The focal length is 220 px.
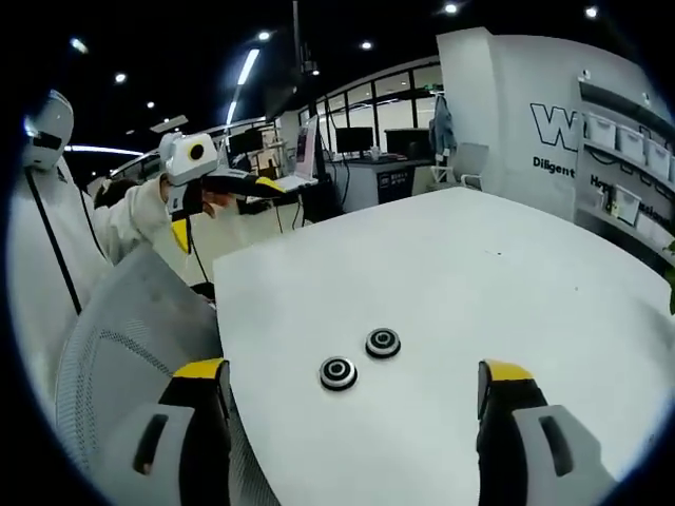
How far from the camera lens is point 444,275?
401mm

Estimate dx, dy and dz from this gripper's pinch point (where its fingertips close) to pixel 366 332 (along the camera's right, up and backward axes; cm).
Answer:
(2.2, -4.3, -18.0)

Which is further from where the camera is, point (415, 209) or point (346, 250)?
point (415, 209)

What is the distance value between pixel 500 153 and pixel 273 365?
2.494 metres

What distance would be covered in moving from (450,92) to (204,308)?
9.315ft

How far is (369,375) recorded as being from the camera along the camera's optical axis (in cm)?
24.3

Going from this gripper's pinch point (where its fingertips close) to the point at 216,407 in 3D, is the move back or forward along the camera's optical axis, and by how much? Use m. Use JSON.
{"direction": "back", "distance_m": 0.061}

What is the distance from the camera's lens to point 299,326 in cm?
32.6

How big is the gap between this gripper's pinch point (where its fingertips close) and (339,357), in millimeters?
138

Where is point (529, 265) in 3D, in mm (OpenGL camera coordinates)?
(418, -14, -389)

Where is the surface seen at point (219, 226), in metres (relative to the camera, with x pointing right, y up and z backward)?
(-2.166, 0.556, -3.300)

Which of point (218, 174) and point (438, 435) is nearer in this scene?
point (438, 435)

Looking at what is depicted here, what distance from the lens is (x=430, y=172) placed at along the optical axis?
2.286m

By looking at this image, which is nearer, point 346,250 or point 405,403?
point 405,403

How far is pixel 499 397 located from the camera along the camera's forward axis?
0.061m

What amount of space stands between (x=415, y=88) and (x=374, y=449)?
4.165 metres

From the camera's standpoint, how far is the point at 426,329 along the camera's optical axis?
0.969 feet

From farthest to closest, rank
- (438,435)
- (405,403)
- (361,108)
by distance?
(361,108) > (405,403) > (438,435)

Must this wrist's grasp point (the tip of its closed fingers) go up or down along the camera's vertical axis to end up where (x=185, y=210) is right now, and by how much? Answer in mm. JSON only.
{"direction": "up", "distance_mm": 122}

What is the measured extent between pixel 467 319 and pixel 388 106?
4.332 metres

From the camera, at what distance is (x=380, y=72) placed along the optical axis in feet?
9.619

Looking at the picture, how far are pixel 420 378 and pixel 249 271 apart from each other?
419 millimetres

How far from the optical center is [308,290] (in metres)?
0.404

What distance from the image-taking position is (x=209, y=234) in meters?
3.024

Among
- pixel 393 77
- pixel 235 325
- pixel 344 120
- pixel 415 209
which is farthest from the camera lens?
pixel 344 120

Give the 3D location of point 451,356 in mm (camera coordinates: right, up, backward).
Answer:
(134, -127, -247)
